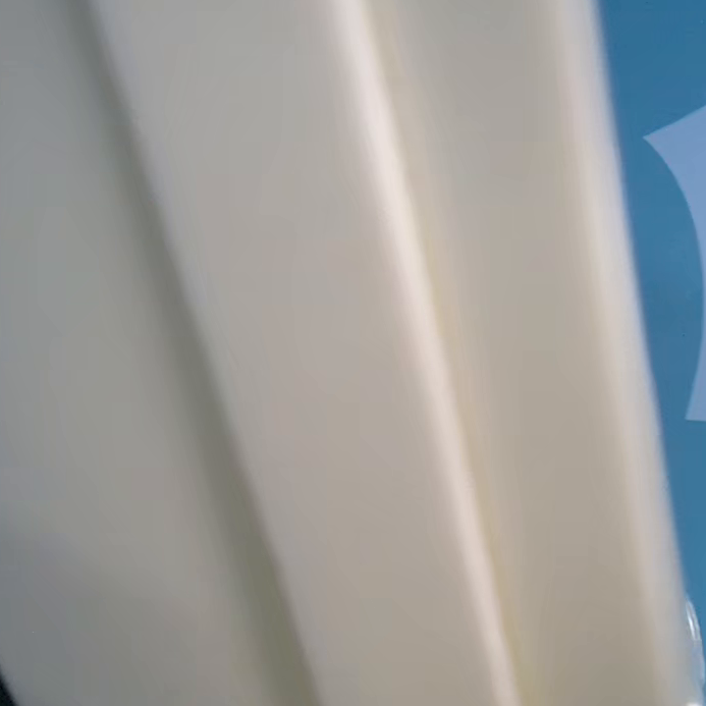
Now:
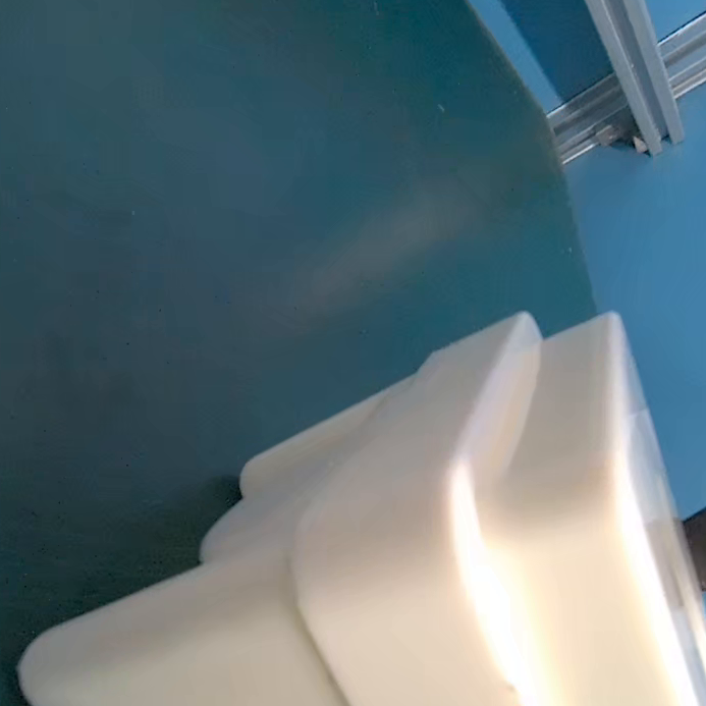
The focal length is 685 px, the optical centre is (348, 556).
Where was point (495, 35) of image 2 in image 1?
out of view
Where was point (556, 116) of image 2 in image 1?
out of view
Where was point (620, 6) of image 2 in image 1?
out of view
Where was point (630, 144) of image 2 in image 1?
out of view
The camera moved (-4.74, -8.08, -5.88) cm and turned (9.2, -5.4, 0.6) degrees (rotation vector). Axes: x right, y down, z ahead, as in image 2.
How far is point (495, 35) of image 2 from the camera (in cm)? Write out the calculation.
Same point in image 1: out of view, so can't triangulate
Depth ~ 50.6 cm
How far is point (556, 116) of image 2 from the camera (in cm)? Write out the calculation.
Same point in image 1: out of view, so can't triangulate
Depth ~ 63.0 cm
